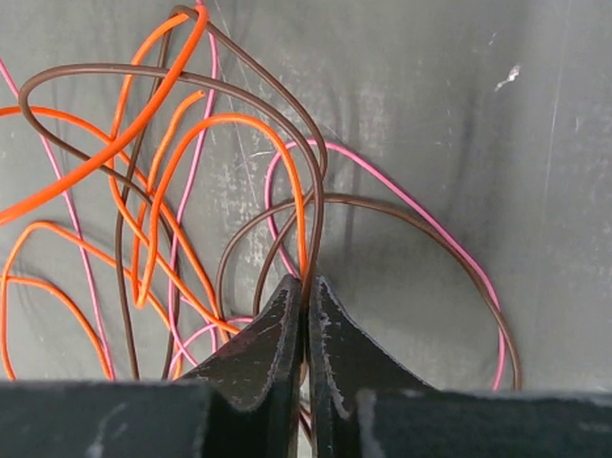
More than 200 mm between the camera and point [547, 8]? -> No
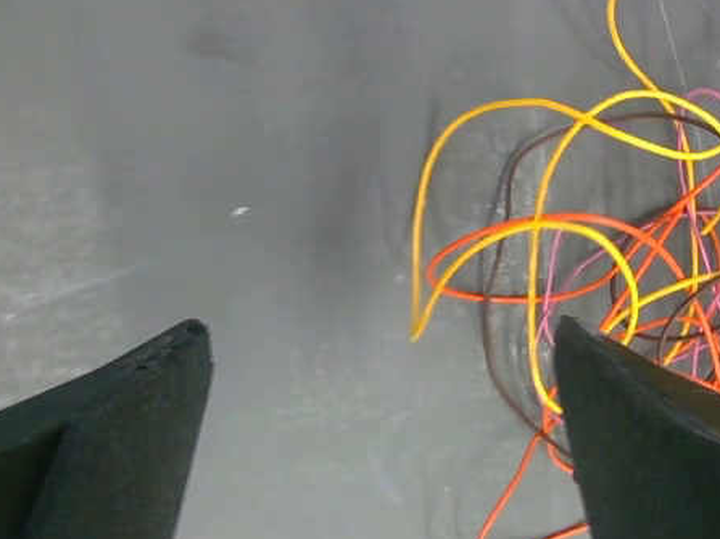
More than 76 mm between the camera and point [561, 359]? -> Yes
